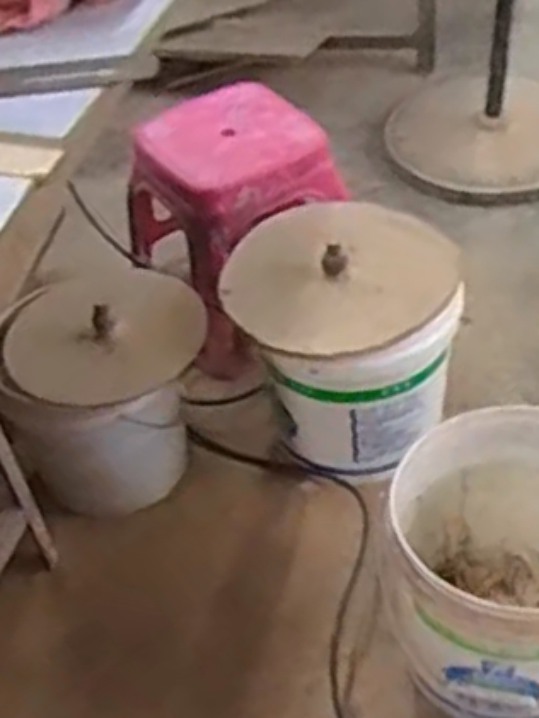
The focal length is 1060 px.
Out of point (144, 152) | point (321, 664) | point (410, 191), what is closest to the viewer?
point (321, 664)

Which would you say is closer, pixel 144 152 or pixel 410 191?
pixel 144 152

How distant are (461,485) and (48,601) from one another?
612mm

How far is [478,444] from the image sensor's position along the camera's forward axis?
1294 mm

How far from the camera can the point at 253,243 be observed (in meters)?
1.546

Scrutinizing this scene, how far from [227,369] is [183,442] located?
292mm

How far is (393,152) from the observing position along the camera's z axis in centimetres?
227.1

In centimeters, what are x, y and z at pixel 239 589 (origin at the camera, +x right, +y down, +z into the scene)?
(-4.3, 32.8, 148.2)

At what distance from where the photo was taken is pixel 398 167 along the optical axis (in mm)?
2256

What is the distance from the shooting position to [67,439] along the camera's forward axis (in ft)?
4.735

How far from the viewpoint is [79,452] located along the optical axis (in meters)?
1.465

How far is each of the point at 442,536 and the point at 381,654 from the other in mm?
179

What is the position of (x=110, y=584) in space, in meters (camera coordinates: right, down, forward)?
(-0.232, 0.325, 1.509)

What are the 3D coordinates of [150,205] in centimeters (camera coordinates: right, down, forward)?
(-20.8, -26.2, 194.9)

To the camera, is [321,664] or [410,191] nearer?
[321,664]

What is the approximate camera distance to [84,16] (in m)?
1.091

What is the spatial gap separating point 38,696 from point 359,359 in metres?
0.622

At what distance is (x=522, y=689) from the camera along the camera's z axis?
1.174 m

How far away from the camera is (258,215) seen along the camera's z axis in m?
1.689

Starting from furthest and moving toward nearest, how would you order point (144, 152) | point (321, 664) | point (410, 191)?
point (410, 191)
point (144, 152)
point (321, 664)

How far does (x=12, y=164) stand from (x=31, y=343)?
0.695 meters

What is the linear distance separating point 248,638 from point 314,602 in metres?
0.105
